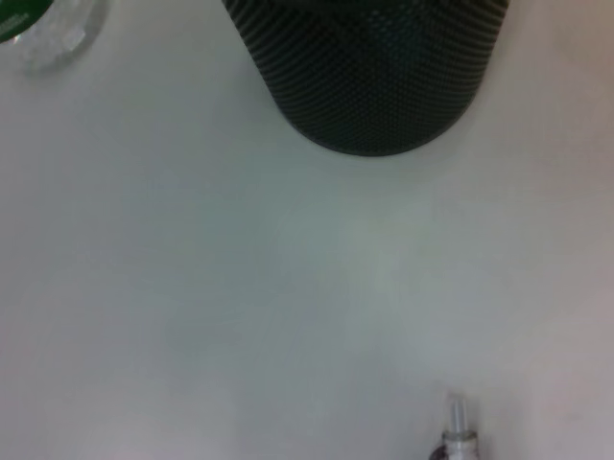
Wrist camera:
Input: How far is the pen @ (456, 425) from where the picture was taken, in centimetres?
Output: 17.9 cm
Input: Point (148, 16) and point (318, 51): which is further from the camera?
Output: point (148, 16)
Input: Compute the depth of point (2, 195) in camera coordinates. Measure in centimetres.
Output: 21.4 cm
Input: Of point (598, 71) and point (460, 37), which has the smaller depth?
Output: point (460, 37)
